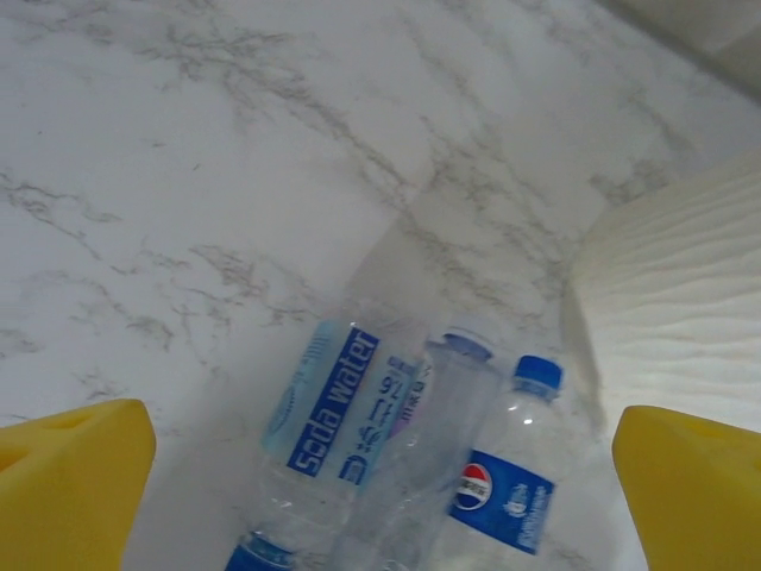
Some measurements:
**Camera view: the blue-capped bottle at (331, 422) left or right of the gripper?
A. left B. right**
A

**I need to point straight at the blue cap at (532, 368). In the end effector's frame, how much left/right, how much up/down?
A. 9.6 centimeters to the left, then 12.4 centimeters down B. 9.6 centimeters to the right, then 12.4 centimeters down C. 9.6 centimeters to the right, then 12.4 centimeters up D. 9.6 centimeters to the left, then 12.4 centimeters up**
B

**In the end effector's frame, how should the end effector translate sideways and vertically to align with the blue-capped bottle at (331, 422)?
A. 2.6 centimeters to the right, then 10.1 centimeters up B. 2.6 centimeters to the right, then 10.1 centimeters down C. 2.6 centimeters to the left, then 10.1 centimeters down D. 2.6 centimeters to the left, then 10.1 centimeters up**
C

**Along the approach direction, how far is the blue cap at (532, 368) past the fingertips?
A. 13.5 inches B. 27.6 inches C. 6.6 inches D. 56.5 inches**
C

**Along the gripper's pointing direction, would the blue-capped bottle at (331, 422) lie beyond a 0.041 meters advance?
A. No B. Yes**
B

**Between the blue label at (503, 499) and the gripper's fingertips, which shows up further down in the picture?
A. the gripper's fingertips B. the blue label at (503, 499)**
B

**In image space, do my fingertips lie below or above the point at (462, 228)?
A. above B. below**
B

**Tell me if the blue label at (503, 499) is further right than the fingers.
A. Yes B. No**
A

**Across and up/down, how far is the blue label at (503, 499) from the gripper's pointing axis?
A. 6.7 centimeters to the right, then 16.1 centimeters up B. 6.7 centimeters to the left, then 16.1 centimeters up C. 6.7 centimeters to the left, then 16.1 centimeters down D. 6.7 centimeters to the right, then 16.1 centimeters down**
D

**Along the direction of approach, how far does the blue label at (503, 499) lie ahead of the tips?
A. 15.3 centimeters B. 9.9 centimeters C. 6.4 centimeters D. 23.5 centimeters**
B

